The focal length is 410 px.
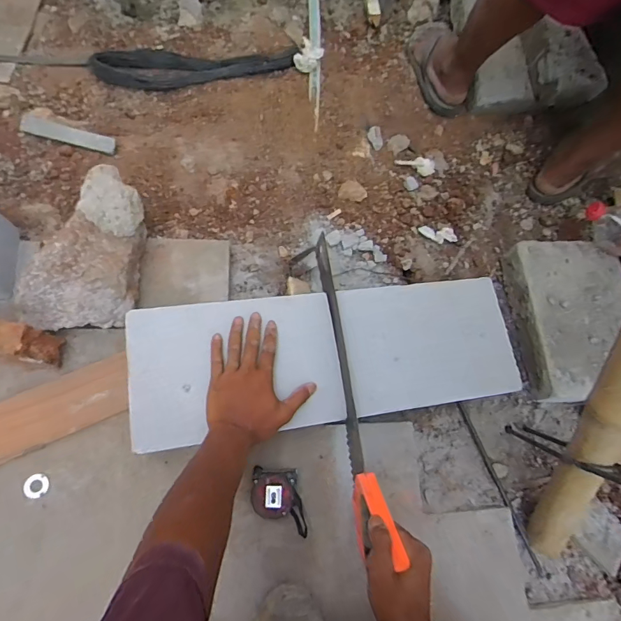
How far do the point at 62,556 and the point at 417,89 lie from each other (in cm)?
114.0

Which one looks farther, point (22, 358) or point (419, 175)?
point (419, 175)

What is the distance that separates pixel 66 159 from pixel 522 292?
0.902 m

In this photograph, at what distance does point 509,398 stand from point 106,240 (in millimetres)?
730

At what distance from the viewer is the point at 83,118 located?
89.8cm

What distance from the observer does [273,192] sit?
2.747ft

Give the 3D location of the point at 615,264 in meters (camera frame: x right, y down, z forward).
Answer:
(0.579, -0.086, 0.784)

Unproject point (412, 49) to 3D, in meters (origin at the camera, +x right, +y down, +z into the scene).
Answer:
(0.250, -0.643, 1.017)

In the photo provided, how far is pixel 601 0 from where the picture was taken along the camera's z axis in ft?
2.021

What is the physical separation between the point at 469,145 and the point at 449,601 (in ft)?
3.001

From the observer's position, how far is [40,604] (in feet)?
1.833

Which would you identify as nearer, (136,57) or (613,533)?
(613,533)

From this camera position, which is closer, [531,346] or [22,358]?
[22,358]

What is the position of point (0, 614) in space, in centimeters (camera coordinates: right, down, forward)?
(-41.2, 40.3, 54.8)

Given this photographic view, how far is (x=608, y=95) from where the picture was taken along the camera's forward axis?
88.0 cm

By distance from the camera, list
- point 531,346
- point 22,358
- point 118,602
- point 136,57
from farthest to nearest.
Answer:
point 136,57, point 531,346, point 22,358, point 118,602

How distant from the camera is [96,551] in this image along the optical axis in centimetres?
57.8

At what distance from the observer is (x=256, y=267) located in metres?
0.778

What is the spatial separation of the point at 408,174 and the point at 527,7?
0.337m

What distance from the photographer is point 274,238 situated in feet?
2.656

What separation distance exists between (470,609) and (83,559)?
562 mm

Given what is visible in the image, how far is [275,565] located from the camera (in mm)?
590

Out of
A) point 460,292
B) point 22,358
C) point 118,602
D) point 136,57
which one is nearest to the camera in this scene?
point 118,602
